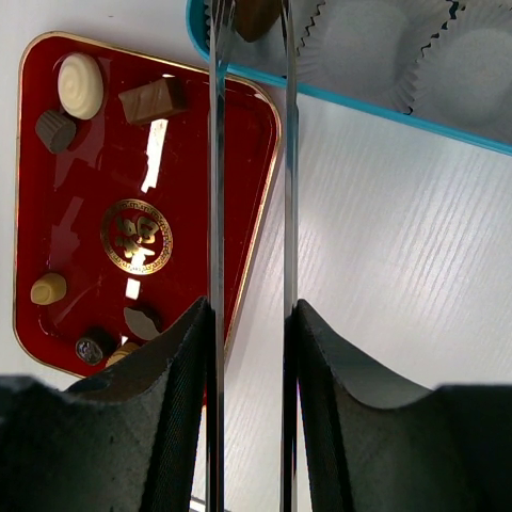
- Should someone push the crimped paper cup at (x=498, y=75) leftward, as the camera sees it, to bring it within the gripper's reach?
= yes
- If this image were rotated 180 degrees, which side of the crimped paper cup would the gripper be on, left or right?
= right
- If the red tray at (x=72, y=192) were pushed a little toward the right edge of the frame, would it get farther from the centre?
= no
